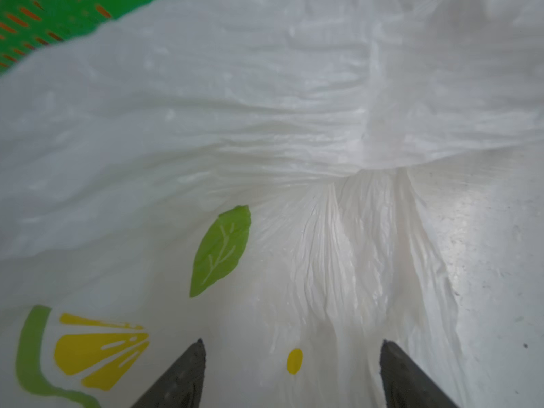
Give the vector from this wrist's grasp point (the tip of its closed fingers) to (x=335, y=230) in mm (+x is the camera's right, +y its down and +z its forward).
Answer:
(32, -42, 36)

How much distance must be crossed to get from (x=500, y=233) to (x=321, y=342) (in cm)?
10.9

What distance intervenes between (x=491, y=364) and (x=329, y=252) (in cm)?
9.4

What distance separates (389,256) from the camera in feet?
0.40

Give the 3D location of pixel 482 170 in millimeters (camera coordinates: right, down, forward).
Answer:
(111, -17, 116)

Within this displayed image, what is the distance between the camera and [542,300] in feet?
0.34

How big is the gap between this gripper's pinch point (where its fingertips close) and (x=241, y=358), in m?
0.06

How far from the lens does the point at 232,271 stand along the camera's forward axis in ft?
0.46

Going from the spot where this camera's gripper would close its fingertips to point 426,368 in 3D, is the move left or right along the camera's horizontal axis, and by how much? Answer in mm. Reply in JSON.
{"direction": "right", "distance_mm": 76}

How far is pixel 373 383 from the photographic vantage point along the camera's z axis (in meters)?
0.12

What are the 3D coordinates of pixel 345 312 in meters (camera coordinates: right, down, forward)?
(0.041, 0.057, 0.122)

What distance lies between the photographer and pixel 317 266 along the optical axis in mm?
129

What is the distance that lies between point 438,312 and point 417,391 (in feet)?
0.22

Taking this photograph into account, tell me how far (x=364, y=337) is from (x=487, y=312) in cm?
6.2

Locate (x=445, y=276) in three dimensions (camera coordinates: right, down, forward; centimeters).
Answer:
(9.2, 3.6, 11.4)

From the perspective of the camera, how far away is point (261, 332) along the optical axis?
134 mm

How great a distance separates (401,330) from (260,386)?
0.09 metres

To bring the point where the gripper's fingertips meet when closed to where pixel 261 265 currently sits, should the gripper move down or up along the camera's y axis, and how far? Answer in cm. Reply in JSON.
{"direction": "up", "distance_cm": 2.1}

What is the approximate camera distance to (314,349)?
0.409ft

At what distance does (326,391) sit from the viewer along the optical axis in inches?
4.69

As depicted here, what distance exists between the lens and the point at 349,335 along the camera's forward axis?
0.394ft

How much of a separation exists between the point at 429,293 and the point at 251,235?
0.10 m
